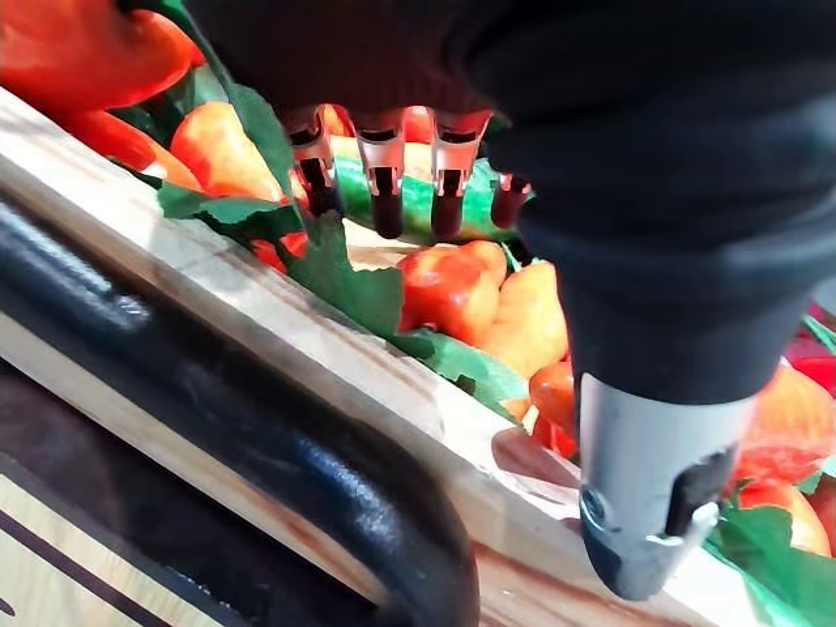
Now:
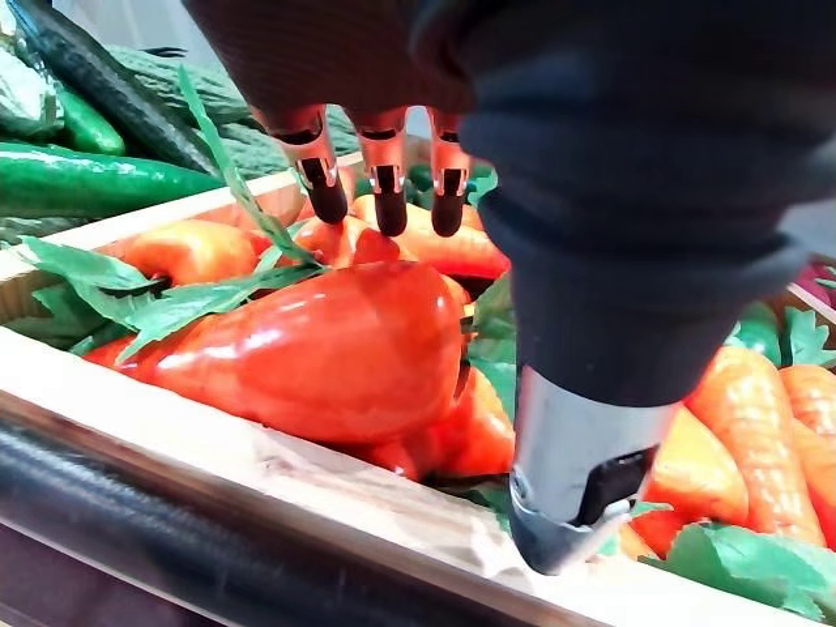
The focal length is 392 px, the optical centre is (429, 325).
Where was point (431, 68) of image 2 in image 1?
on the gripper
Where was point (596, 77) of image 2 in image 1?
on the gripper
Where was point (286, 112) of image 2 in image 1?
on the gripper
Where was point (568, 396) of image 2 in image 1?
on the gripper
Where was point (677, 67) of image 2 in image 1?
on the gripper
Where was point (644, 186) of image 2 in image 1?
on the gripper
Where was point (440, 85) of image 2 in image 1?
on the gripper
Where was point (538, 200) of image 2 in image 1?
on the gripper
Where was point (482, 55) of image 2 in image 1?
on the gripper
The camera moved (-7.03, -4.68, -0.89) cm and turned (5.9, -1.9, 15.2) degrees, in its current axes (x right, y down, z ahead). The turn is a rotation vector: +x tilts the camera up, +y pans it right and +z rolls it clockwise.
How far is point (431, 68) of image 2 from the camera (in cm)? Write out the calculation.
Same point in image 1: it moves with the camera, so can't triangulate
Estimated depth ≈ 6.2 cm
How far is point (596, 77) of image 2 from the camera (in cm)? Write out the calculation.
Same point in image 1: it moves with the camera, so can't triangulate
Estimated depth ≈ 4.2 cm
